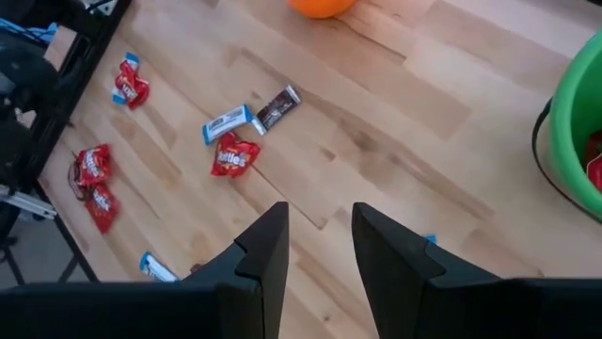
Is point (432, 53) out past 300 millimetres from the camera? Answer yes or no. Yes.
what is distance between point (142, 106) and point (106, 176) The estimated distance from point (106, 176) to point (142, 106) is 145 millimetres.
Which is closer to where the photo was taken from, point (245, 127) or point (106, 176)? In this photo, of point (245, 127) and point (106, 176), the one closer to the camera is point (245, 127).
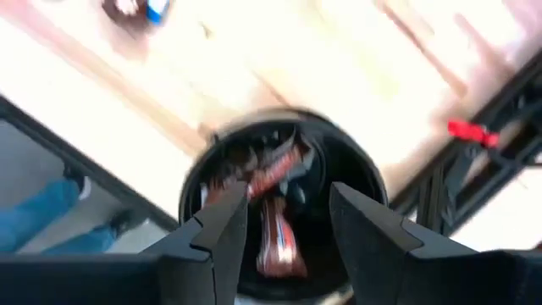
Is point (72, 27) out past 100 millimetres from the camera? Answer yes or no. Yes.
what is distance between point (140, 24) and point (437, 123) The estimated distance from point (437, 123) to point (140, 24) is 320 millimetres.
Which is closer to where the photo was taken from, point (315, 249) or point (465, 212)? In this photo, of point (315, 249) and point (465, 212), the one closer to the camera is point (315, 249).
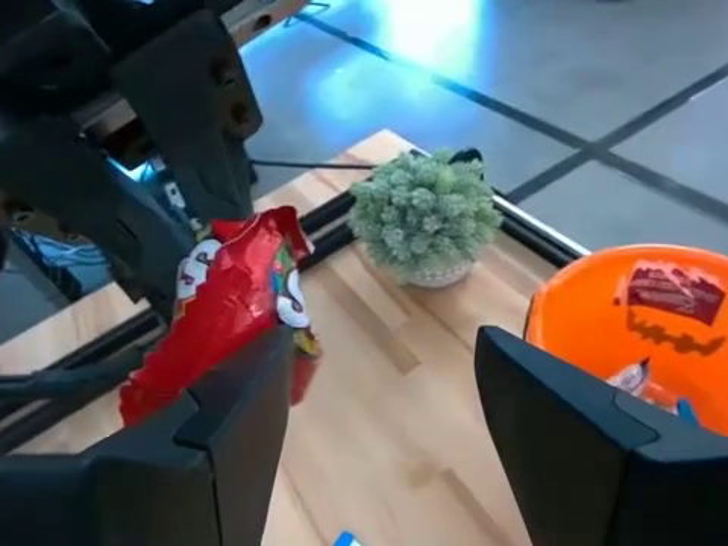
Is point (574, 99) out past 1400 millimetres from the camera? Answer yes or no. Yes.
what is distance between point (595, 175) and point (551, 402) The estimated distance from point (551, 402) to point (595, 175) is 2018 millimetres.
Which is closer to where the photo was taken from, point (210, 373) or point (379, 294)? In this photo, of point (210, 373) and point (379, 294), the one closer to the camera is point (210, 373).
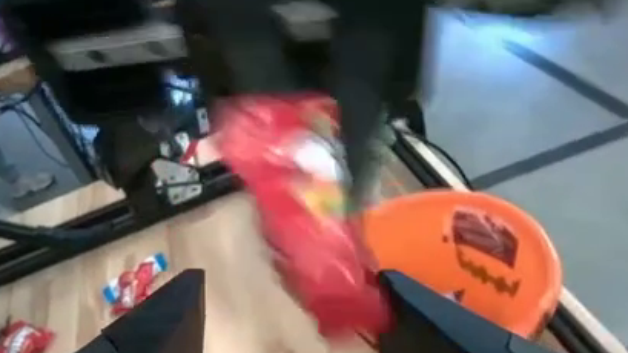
Is point (395, 141) out past 1800 millimetres from the camera? Answer yes or no. No.
what is distance between point (333, 132) and point (180, 51) The estimated distance from point (180, 51) to point (333, 132) is 74 millimetres.
Which is closer to where the photo was taken from, point (111, 145) or point (180, 51)? In this photo, of point (111, 145) and point (180, 51), the one closer to the camera is point (180, 51).
